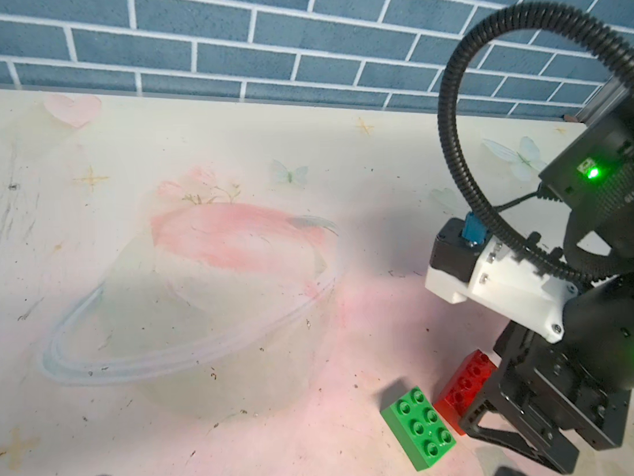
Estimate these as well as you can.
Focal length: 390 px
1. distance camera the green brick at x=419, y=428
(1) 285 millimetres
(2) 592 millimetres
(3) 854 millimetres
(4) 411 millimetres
1
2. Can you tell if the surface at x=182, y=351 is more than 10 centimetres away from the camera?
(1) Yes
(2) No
1
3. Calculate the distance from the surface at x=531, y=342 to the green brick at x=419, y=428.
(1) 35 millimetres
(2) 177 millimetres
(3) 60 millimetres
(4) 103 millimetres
4
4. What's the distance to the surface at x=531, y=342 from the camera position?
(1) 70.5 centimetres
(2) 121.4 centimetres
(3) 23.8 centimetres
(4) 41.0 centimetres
3
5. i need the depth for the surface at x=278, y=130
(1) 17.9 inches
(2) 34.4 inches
1
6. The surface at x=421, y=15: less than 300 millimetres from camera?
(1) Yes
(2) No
2
